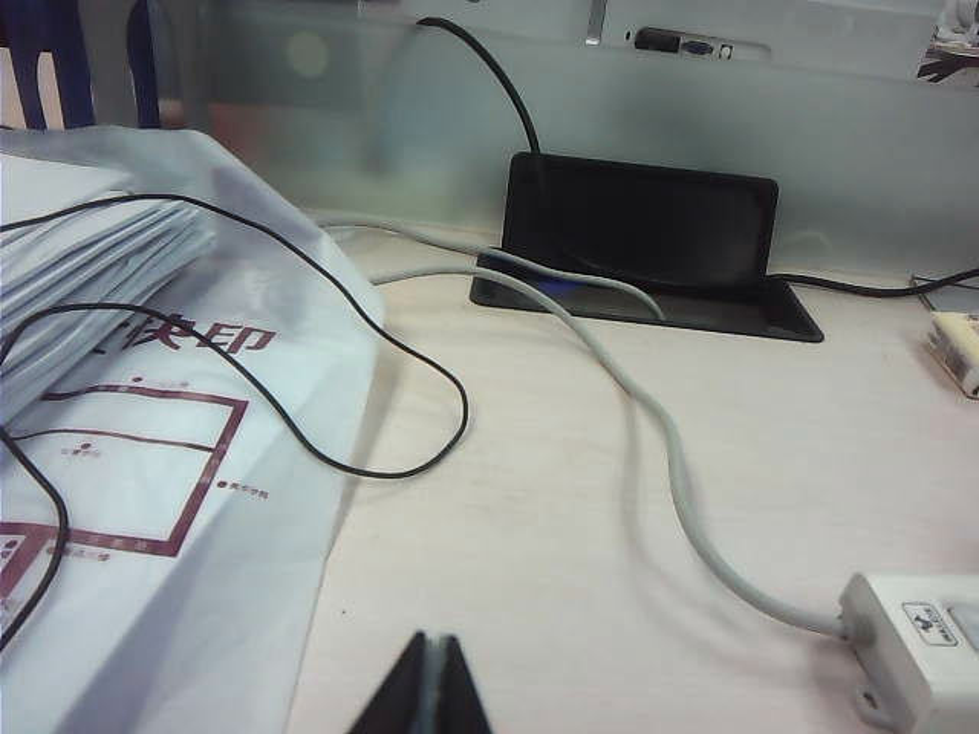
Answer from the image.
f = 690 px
Distance from the fingertips to the power strip at pixel [912, 626]: 9 in.
